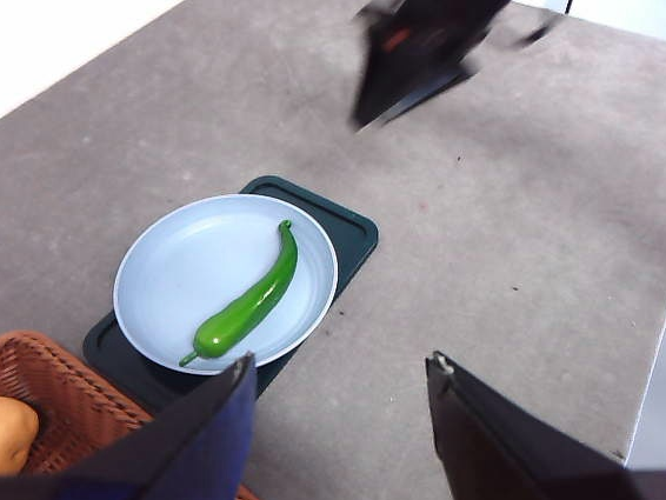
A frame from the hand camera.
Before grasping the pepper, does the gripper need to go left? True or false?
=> True.
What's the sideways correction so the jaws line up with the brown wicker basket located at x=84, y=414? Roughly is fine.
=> 195 mm to the left.
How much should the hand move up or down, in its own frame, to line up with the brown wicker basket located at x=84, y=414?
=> 177 mm down.
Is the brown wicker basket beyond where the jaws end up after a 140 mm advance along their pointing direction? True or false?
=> True.
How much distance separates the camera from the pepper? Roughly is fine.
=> About 468 mm.
